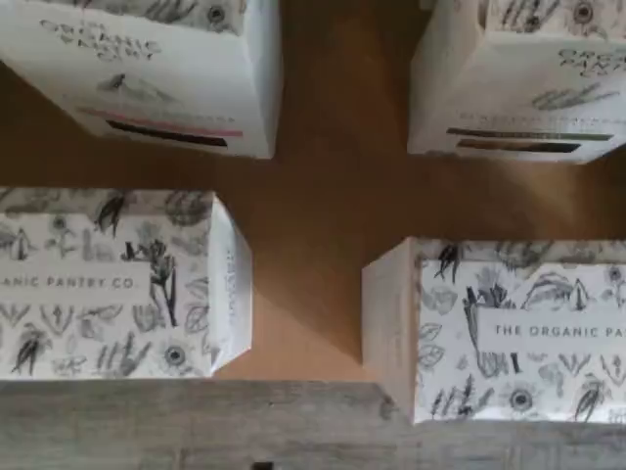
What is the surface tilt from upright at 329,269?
Around 90 deg.
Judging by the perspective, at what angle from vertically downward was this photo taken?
Around 7 deg.
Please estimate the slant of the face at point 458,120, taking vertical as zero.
Around 1 deg.
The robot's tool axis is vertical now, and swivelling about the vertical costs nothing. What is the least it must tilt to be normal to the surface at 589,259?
Around 26 deg.
